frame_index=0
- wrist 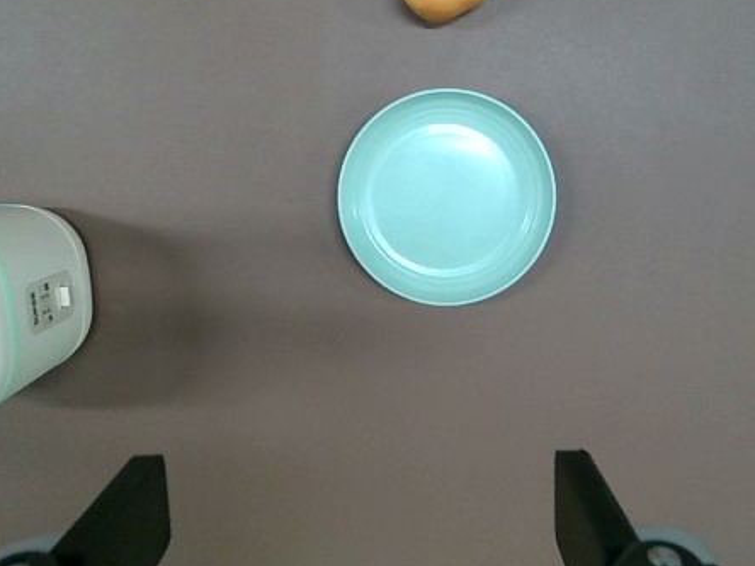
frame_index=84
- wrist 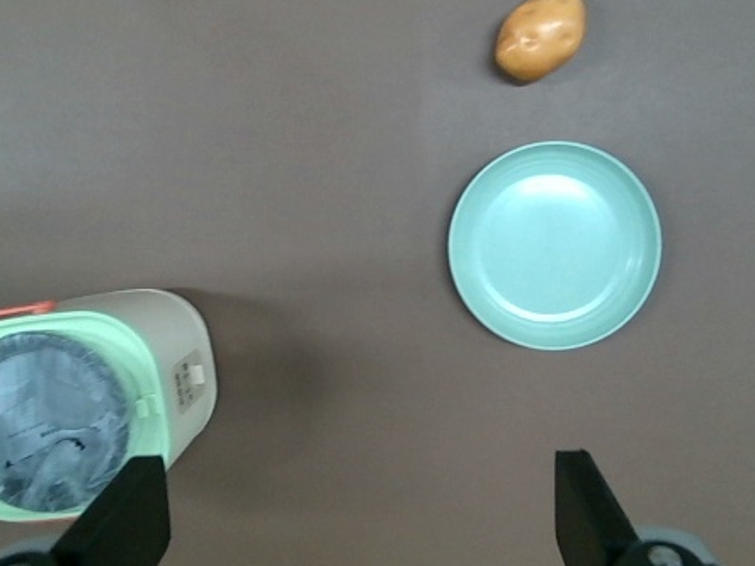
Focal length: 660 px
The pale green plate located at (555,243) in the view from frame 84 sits 63cm from the camera.
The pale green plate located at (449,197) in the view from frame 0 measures 20cm across.
